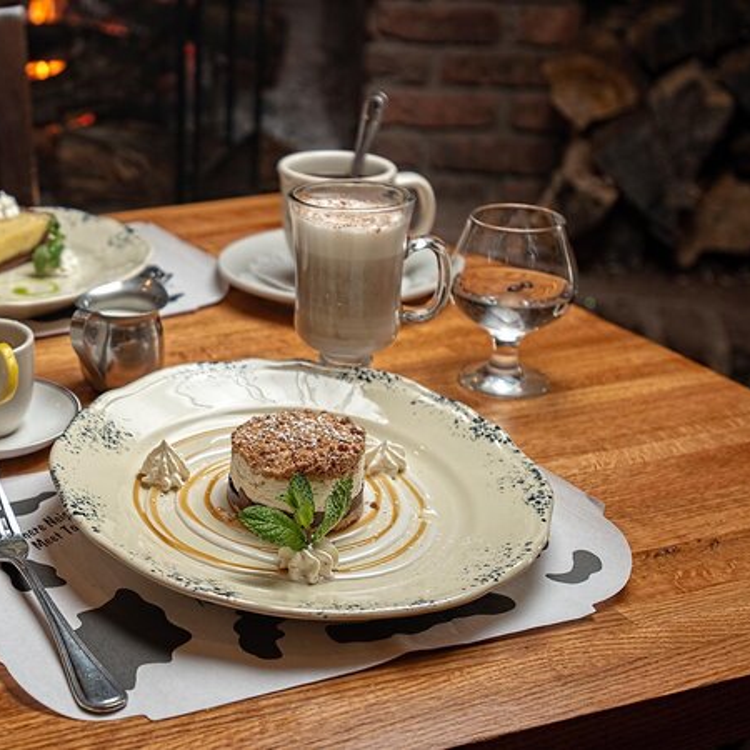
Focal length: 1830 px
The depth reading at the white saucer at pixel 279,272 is 130.3 cm.
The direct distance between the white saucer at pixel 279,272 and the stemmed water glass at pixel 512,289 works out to 22.2 cm.
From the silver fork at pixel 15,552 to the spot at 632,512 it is 32.6 cm.
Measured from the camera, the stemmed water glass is 112.3 cm away.
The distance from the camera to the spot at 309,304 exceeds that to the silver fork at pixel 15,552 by 19.9 cm.
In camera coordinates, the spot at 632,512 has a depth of 96.5 cm.
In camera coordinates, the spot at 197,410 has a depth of 104.0 cm.
